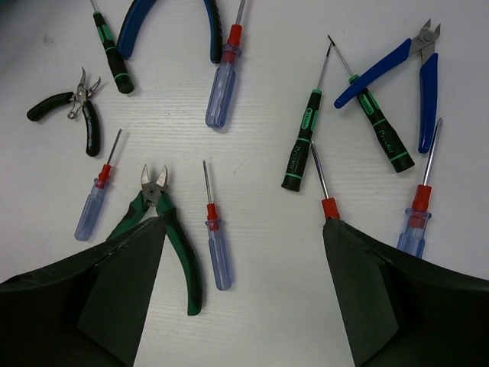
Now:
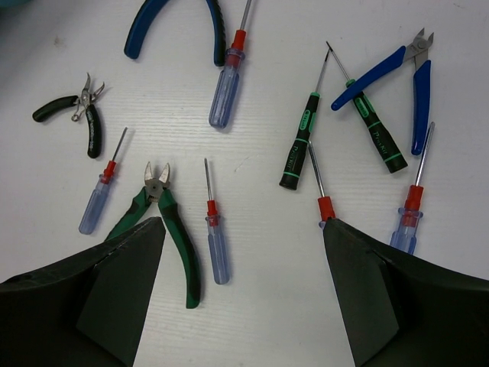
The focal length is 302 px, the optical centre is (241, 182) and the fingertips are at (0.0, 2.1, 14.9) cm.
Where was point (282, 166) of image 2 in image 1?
[284, 167]
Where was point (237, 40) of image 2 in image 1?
[232, 35]
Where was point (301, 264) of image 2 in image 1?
[305, 268]
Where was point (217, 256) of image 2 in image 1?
[218, 261]
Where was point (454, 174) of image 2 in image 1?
[464, 172]
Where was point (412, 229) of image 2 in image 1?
[421, 231]
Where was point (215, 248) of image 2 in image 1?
[216, 253]
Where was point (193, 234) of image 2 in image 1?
[193, 239]
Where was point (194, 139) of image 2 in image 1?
[192, 140]
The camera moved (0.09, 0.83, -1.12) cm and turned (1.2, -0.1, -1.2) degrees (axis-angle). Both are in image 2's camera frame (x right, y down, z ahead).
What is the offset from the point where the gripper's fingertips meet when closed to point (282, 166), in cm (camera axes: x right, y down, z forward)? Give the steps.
In image 1: (284, 167)
Lens distortion: small
Corrected for the turn = (284, 167) rotated by (-1.2, 0.1, 1.2) degrees = (285, 174)
Parallax in y = 174 - 166 = 8 px, too small to triangulate
Depth ≈ 30.1 cm
Right of the camera = (x - centre x) × depth / focal length = (282 - 241) × 30.1 / 302 = 4.1 cm
Down from the camera = (y - centre y) × depth / focal length = (166 - 182) × 30.1 / 302 = -1.6 cm
From the fingertips = (right, down, depth) - fingertips = (4.1, -1.6, 30.1) - (0.0, 2.1, 14.9) = (4.1, -3.7, 15.2) cm
Would the fingertips close on that exact spot? no
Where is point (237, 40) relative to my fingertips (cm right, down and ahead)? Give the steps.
In image 1: (232, 35)
Lens distortion: small
Corrected for the turn = (232, 35) rotated by (-1.2, 0.1, 1.2) degrees = (236, 43)
Parallax in y = 43 - 40 = 3 px, too small to triangulate
Depth ≈ 30.5 cm
Right of the camera ≈ -0.5 cm
Down from the camera ≈ -14.5 cm
From the fingertips = (right, down, depth) - fingertips = (-0.5, -14.5, 30.5) - (0.0, 2.1, 14.9) = (-0.5, -16.6, 15.6) cm
Would the fingertips close on that exact spot? no
